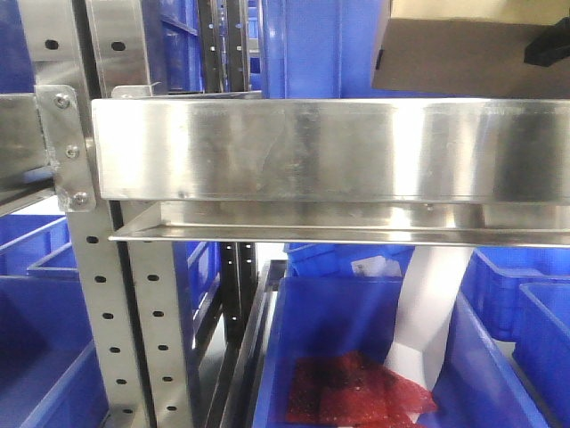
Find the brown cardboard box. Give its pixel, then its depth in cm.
(455, 57), 37.9 cm
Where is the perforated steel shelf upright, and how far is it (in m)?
(135, 330), 0.516 m
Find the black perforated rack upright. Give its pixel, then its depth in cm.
(223, 26), 103.0 cm
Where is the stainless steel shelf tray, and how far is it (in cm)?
(421, 171), 29.3 cm
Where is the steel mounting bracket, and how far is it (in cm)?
(61, 122), 42.2 cm
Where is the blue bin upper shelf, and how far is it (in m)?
(312, 49), 0.534 m
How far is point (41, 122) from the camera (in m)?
0.42
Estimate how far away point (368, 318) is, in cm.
90.9
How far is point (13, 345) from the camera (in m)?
0.99
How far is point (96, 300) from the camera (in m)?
0.50
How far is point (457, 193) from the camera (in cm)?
29.5
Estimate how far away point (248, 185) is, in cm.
30.3
